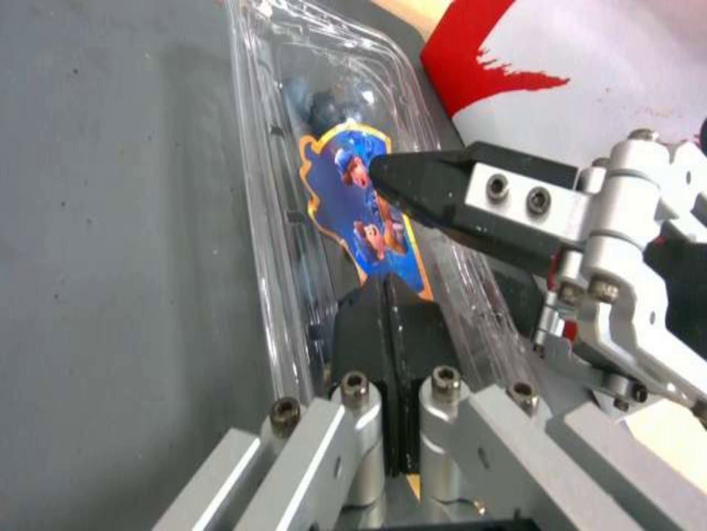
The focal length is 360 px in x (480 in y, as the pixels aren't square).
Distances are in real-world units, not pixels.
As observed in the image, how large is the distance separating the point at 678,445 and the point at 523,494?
29.4 centimetres

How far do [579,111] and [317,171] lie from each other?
19.9 cm

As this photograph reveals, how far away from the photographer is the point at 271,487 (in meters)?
0.065

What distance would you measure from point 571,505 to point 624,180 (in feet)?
0.294

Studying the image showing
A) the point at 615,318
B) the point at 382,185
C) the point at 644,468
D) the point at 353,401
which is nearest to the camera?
the point at 644,468

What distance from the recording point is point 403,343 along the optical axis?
0.336ft

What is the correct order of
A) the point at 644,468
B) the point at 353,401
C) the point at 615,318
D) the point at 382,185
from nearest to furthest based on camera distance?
the point at 644,468 < the point at 353,401 < the point at 615,318 < the point at 382,185

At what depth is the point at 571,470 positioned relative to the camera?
2.43 inches

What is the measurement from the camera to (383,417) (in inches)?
3.66

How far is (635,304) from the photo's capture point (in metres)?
0.101

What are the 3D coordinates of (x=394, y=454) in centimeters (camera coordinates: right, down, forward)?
(1.1, 3.8, 9.6)

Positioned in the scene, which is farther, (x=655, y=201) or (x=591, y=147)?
(x=591, y=147)

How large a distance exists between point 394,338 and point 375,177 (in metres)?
0.064

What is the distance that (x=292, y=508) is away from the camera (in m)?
0.062

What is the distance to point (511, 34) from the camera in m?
0.286

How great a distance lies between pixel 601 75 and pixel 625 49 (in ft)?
0.052

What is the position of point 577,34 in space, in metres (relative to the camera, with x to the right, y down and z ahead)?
(0.156, -0.123, 0.248)

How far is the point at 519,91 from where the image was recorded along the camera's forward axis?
282 mm

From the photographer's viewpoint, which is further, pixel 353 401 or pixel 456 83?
pixel 456 83

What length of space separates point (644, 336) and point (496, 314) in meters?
0.102

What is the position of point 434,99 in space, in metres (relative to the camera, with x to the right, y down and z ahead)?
(0.080, -0.125, 0.354)

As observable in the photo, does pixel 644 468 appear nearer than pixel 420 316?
Yes

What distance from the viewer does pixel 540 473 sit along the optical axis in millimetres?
61
